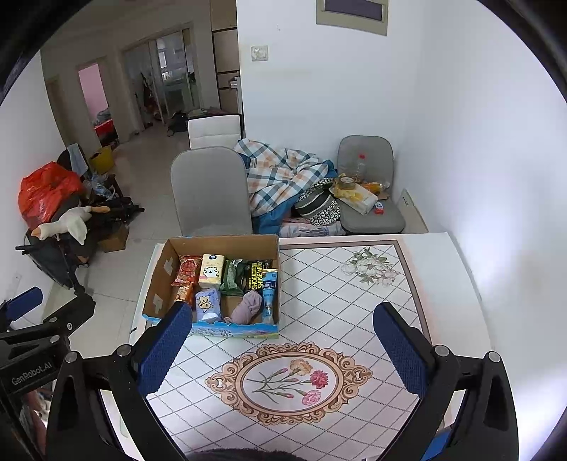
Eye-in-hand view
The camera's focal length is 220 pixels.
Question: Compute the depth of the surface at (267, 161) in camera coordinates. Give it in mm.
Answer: about 1158 mm

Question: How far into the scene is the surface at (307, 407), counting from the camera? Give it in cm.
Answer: about 37.7 cm

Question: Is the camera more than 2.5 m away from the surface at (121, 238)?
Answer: no

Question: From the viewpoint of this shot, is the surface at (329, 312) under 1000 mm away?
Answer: yes

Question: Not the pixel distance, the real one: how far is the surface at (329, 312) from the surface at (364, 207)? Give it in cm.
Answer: about 75.2 cm

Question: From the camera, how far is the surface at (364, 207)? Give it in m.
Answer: about 1.105 m

